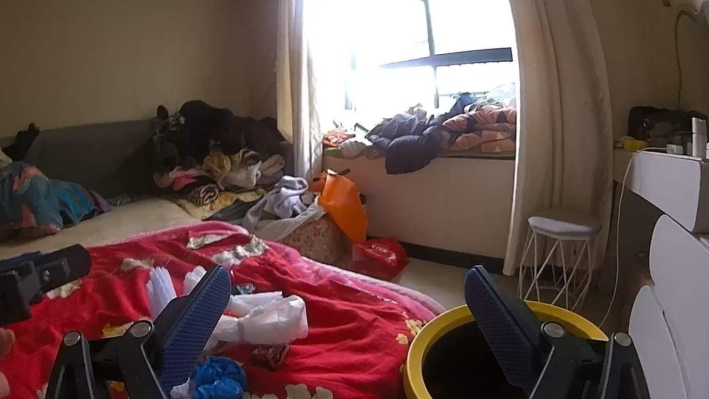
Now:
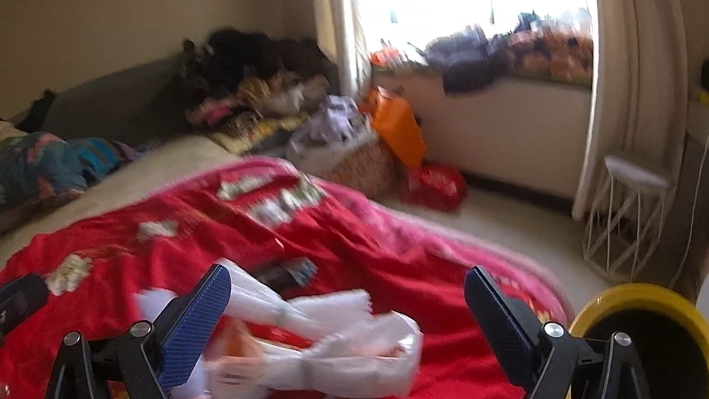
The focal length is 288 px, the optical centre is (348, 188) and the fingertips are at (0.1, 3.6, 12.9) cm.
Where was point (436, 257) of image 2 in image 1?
[338, 285]
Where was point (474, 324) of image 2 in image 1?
[356, 320]
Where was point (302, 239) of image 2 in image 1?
[247, 273]
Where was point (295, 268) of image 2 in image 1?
[241, 287]
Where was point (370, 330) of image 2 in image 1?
[277, 303]
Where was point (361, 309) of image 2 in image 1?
[276, 299]
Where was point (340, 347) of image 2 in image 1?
[259, 312]
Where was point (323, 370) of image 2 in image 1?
[249, 325]
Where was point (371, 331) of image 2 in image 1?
[278, 303]
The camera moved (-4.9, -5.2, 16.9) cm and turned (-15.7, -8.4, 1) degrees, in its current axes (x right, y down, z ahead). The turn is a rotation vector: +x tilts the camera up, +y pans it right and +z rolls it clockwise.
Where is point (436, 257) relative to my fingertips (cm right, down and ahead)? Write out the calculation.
In image 1: (338, 285)
Lens distortion: too large to triangulate
Depth by eye ≈ 31.9 cm
Right of the camera ≈ 10.3 cm
Down from the camera ≈ 8.1 cm
Offset = (right, down, depth) − fingertips = (10.3, 8.1, 31.9) − (0.1, 3.6, 12.9) = (10.2, 4.5, 19.0) cm
Between the fingers? no
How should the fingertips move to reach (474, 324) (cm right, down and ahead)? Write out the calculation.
In image 1: (356, 320)
Lens distortion: too large to triangulate
Depth by eye ≈ 22.9 cm
Right of the camera ≈ 11.8 cm
Down from the camera ≈ 12.7 cm
Offset = (right, down, depth) − fingertips = (11.8, 12.7, 22.9) − (0.1, 3.6, 12.9) = (11.7, 9.1, 10.0) cm
Between the fingers? no
